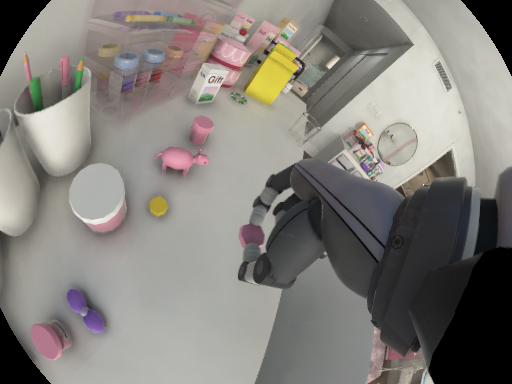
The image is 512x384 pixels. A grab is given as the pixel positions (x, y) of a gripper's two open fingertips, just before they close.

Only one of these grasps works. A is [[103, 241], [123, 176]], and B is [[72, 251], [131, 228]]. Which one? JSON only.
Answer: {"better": "A", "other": "slips"}

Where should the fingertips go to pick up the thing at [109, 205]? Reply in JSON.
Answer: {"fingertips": [[72, 220], [130, 186]]}

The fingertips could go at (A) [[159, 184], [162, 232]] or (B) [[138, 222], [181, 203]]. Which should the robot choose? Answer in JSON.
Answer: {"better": "A", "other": "blocked"}

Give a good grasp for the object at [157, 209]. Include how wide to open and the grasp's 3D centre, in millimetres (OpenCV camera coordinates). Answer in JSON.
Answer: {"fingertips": [[150, 223], [164, 192]], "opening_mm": 49, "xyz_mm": [-130, 20, 199]}

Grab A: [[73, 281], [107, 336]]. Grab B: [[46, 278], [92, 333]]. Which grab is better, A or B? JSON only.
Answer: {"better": "A", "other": "slips"}

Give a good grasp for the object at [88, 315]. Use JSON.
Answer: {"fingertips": [[77, 322], [96, 298]]}

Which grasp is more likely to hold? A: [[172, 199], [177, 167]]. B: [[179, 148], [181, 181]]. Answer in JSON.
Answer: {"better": "B", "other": "finger_hits_object"}

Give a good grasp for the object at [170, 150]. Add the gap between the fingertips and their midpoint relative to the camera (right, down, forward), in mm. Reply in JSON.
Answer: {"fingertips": [[194, 153], [195, 179]], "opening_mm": 52, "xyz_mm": [-95, -41, 248]}

